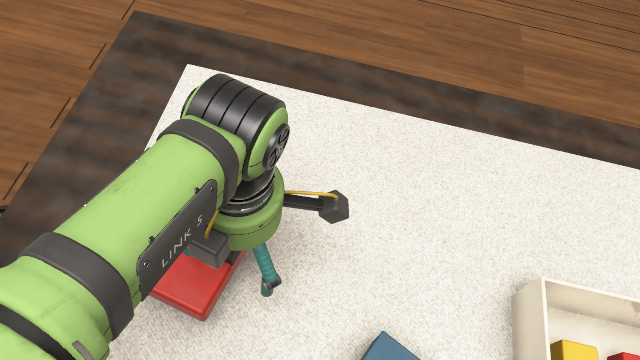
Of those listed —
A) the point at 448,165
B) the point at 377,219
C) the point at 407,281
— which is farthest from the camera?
the point at 448,165

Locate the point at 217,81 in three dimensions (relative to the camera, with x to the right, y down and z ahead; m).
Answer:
(-0.072, -0.069, 0.325)

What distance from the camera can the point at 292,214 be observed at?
0.626 meters

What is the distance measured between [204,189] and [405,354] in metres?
0.335

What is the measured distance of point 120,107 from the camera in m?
0.691

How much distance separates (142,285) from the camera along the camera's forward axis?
24.5 centimetres

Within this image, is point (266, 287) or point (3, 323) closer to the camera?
point (3, 323)

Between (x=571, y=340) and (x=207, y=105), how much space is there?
53.5 centimetres

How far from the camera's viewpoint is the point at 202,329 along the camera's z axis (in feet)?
1.751

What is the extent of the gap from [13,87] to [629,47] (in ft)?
8.416

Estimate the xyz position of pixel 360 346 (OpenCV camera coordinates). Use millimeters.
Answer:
(48, 196, 546)

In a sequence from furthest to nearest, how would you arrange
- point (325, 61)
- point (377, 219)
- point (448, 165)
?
1. point (325, 61)
2. point (448, 165)
3. point (377, 219)

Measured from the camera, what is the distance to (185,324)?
1.753 feet

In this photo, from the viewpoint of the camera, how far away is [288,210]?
628 mm

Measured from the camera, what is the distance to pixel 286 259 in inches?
23.27

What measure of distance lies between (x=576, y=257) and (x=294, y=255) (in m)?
0.393

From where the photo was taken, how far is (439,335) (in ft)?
1.853

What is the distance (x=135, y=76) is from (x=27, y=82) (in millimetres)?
1164

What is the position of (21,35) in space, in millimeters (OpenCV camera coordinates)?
(-1108, -536, 1723)

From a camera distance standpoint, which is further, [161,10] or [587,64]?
[587,64]

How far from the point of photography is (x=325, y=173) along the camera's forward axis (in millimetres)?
667

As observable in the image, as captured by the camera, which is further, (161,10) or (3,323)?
(161,10)

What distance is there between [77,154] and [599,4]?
8.310ft
